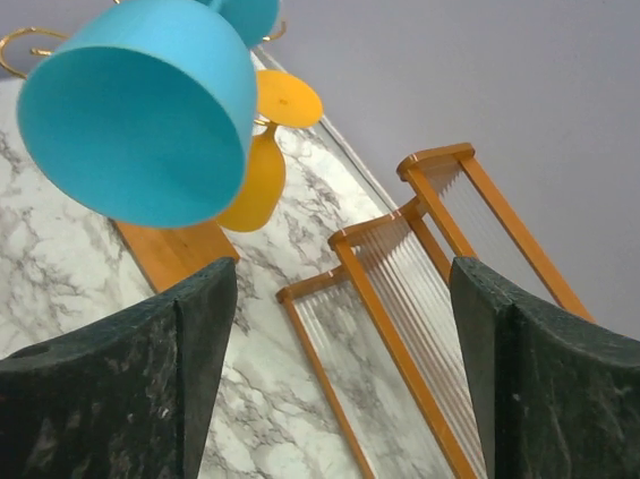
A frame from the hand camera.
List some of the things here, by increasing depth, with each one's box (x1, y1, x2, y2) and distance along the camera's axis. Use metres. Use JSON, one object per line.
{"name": "yellow wine glass", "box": [216, 70, 324, 232], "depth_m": 0.414}
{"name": "wooden dish rack", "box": [278, 144, 594, 478], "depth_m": 0.742}

